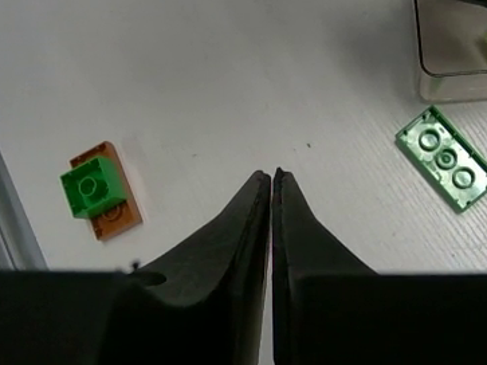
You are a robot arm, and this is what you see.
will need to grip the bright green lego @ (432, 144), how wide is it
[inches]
1.4 inches
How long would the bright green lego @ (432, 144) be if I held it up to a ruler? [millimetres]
64 millimetres
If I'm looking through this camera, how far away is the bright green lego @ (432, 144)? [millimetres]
341 millimetres
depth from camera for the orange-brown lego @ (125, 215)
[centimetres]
36.7 centimetres
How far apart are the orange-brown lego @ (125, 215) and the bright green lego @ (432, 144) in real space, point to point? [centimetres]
21.5 centimetres
